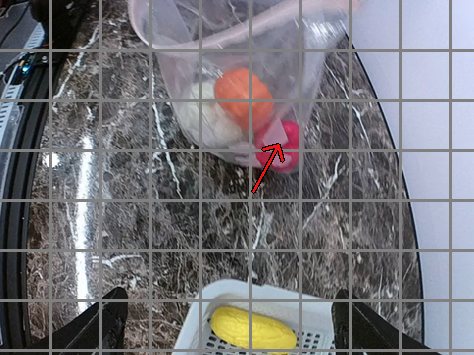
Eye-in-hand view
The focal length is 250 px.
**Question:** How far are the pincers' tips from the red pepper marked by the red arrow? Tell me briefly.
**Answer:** Estimated at 24.9cm.

